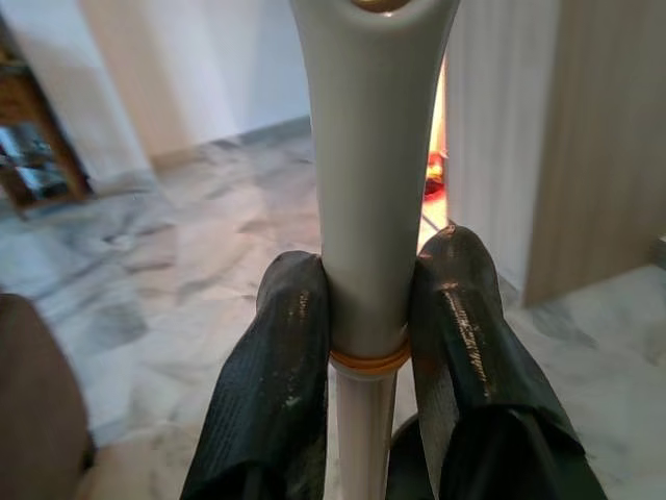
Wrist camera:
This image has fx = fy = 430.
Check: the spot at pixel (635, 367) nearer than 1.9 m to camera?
yes

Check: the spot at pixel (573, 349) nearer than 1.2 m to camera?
yes

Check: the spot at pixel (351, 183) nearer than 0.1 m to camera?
yes

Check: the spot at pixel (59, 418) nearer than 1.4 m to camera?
yes

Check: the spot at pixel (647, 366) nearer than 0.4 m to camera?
no

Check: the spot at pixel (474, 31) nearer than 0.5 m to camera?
no

